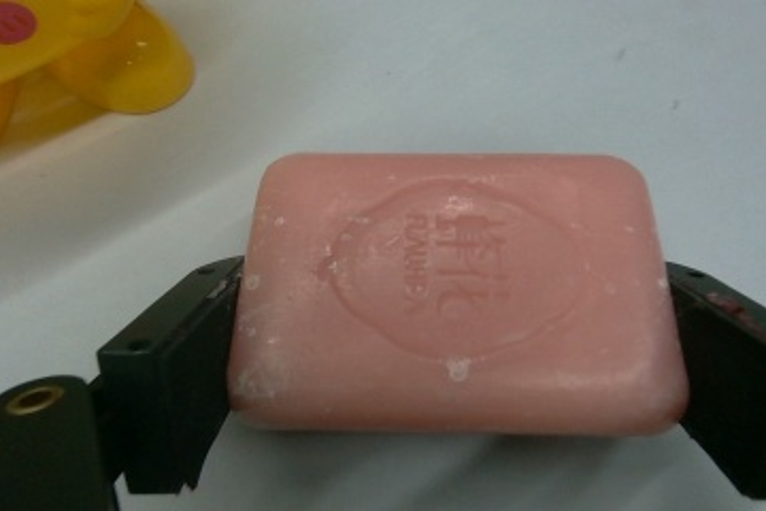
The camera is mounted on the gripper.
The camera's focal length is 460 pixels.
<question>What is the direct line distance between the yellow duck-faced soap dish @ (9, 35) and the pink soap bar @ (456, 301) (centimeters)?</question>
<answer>10.2 cm.</answer>
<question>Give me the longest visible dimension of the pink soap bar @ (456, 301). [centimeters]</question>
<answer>7.0 cm.</answer>
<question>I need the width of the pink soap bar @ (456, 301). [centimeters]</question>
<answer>4.5 cm.</answer>
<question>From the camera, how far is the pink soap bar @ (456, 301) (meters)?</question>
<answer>0.072 m.</answer>
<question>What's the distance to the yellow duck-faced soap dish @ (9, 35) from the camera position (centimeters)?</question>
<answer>9.1 cm.</answer>
